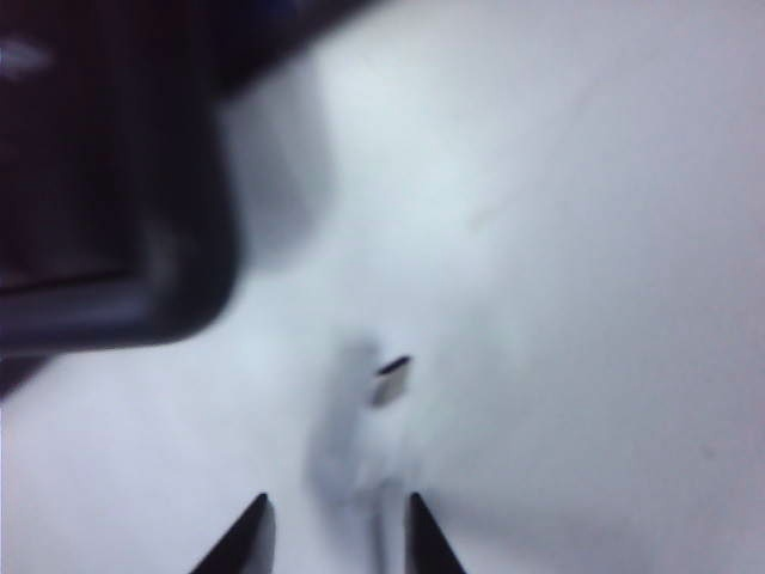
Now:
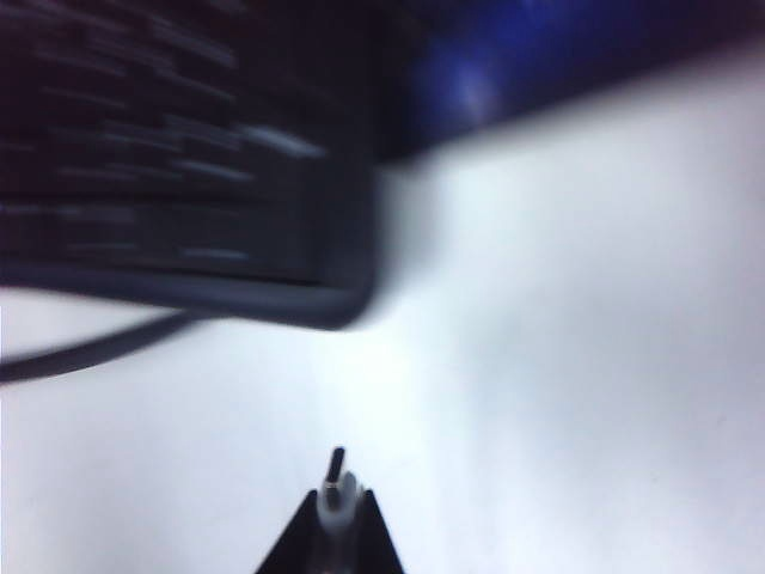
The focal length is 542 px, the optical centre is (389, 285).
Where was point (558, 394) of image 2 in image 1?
[544, 355]
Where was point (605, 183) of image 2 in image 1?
[545, 29]
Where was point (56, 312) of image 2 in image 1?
out of view
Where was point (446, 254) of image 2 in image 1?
[348, 193]
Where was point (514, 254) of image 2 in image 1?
[440, 170]
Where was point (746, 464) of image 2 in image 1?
out of view
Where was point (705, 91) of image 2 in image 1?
out of view
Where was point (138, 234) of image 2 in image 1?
out of view
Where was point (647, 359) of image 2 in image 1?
[660, 279]
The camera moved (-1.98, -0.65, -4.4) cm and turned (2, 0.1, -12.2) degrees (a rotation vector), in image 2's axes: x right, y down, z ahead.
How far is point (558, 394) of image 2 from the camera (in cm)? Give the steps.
In image 1: (544, 355)
Lens distortion: small
With the camera's turn undone = (544, 355) rotated by (-2, -0.1, 12.2) degrees = (524, 405)
Disparity in x = 524 - 558 = -34 px
Pixels from centre = 524 - 389 = 135 px
Depth = (focal length · move right - pixels from centre · move ahead) / disparity = (542 · (-1.98) - 135 · (-4.4)) / (-34) = (-1073.16 - (-594)) / (-34) = -479.16 / (-34) = 14.1 cm
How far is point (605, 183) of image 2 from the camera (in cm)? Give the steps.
In image 1: (545, 29)
Lens distortion: small
With the camera's turn undone = (545, 29) rotated by (-2, -0.1, 12.2) degrees = (590, 90)
Disparity in y = 90 - 183 = -93 px
Pixels from centre = 90 - 285 = -195 px
Depth = (focal length · move down - pixels from centre · move ahead) / disparity = (542 · (-0.65) - (-195) · (-4.4)) / (-93) = (-352.3 - 858) / (-93) = -1210.3 / (-93) = 13.0 cm
